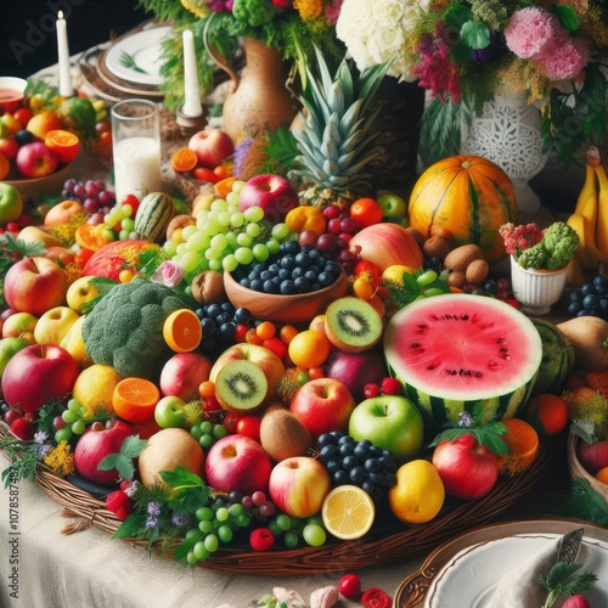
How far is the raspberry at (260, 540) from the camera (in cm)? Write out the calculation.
Endpoints: (249, 539), (274, 539)
Actual size ≈ 4.7 cm
Apparent size = 274 - 249 = 25 px
Focal length ≈ 970 px
Depth = focal length × actual size / apparent size = 970 × 4.7 / 25 = 182.4 cm
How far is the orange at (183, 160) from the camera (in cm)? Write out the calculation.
Endpoints: (171, 160), (198, 160)
Actual size ≈ 8.1 cm
Apparent size = 198 - 171 = 27 px
Depth = focal length × actual size / apparent size = 970 × 8.1 / 27 = 291.0 cm
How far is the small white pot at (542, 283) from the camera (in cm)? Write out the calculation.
Endpoints: (510, 268), (569, 268)
Actual size ≈ 14.4 cm
Apparent size = 569 - 510 = 59 px
Depth = focal length × actual size / apparent size = 970 × 14.4 / 59 = 236.7 cm
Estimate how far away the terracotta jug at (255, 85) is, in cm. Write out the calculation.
Endpoints: (207, 27), (232, 138)
Actual size ≈ 34.5 cm
Apparent size = √((232 - 207)² + (138 - 27)²) = 114 px
Depth = focal length × actual size / apparent size = 970 × 34.5 / 114 = 293.6 cm
